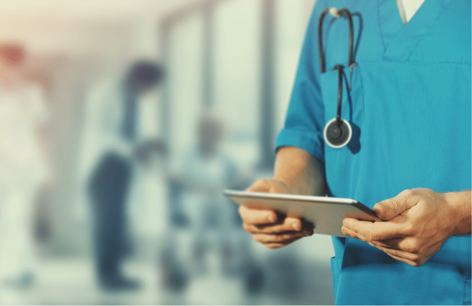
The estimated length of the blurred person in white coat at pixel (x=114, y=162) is 1.65 metres.
